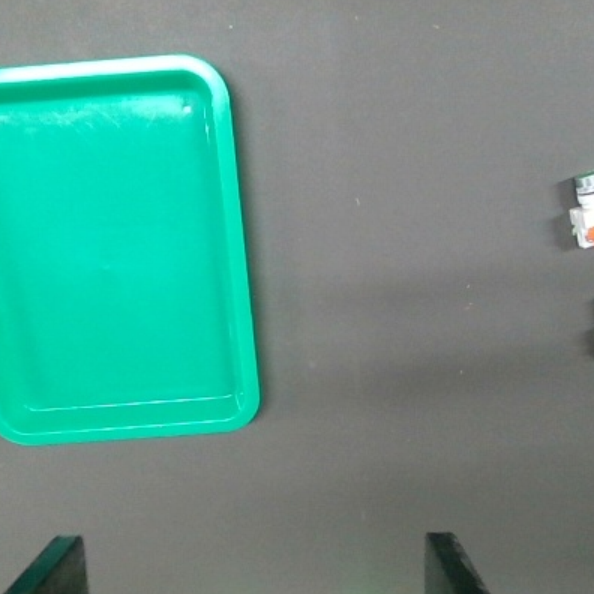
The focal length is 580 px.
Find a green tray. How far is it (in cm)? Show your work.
Position in the image: (81, 189)
Edge pixels: (62, 65), (99, 438)
Apparent span = sqrt((99 - 62)^2 + (438 - 65)^2) = 375 px
True span: about 32.8 cm
Depth = focal length * true span / apparent span = 580 * 32.8 / 375 = 50.7 cm
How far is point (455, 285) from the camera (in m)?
0.544
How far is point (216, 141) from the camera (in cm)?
47.0
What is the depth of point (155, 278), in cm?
53.5
